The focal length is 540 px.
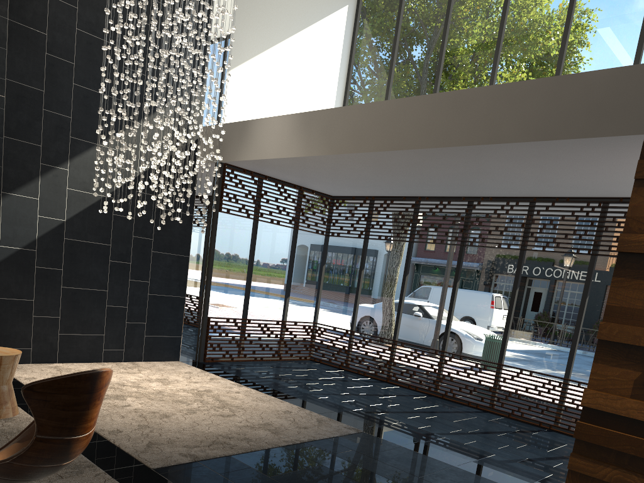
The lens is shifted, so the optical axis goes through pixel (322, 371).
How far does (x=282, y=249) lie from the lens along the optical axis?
863 cm

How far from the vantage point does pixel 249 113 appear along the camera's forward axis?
765 centimetres

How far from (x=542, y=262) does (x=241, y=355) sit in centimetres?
447

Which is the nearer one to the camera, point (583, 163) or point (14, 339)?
point (583, 163)

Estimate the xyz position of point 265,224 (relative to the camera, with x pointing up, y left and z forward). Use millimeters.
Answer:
(2243, 859, 8276)

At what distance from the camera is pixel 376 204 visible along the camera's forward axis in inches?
335

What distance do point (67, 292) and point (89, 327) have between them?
496mm

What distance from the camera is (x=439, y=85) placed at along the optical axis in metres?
7.69

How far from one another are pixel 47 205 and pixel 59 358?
5.73ft

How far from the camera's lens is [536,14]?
6734 millimetres

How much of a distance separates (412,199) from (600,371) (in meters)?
7.05

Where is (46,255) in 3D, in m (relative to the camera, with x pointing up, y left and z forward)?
(1.32, 3.12, 6.15)

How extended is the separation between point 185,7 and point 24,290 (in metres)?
3.46

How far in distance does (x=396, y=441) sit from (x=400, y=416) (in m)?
1.09

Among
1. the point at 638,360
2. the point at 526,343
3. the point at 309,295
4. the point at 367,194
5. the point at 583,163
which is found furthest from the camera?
the point at 309,295

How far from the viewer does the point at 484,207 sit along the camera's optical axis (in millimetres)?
7278

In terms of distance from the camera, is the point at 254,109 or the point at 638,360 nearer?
the point at 638,360

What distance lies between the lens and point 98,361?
6.86m

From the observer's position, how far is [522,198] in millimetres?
6901

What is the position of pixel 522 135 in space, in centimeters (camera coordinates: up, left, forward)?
(199, -169, 456)

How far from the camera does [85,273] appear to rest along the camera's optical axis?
6504 mm

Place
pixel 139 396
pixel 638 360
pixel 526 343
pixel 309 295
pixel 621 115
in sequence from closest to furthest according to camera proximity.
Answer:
pixel 638 360 → pixel 621 115 → pixel 139 396 → pixel 526 343 → pixel 309 295
